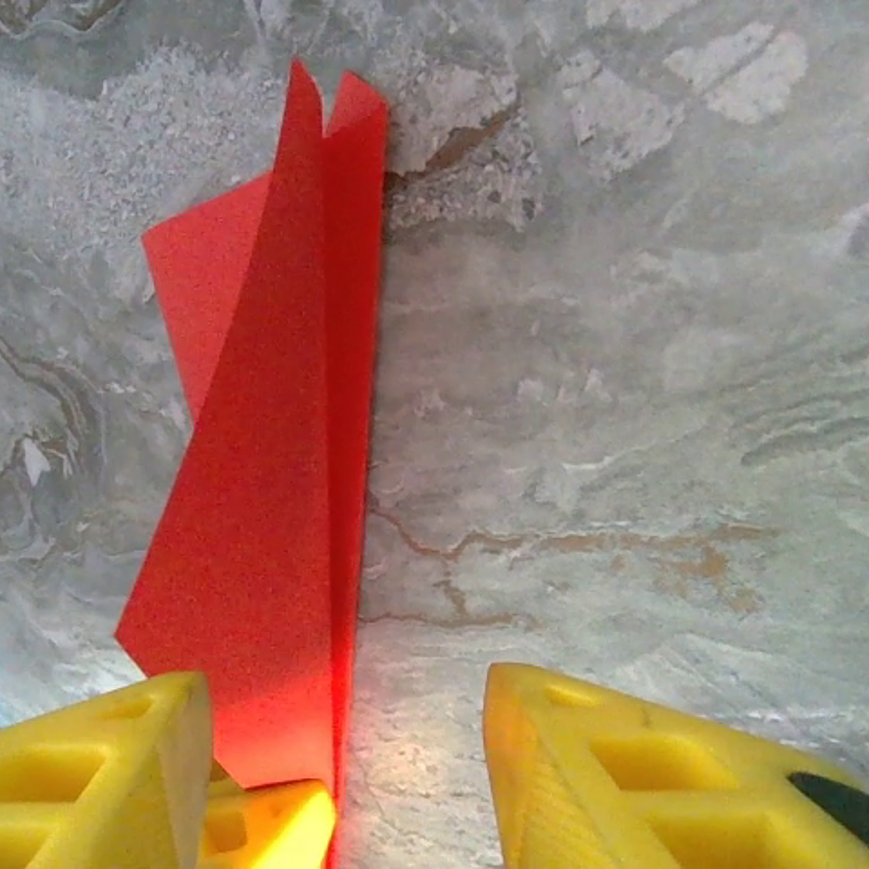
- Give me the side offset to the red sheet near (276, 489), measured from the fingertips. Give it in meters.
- left 0.014m
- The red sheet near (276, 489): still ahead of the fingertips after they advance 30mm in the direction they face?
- yep
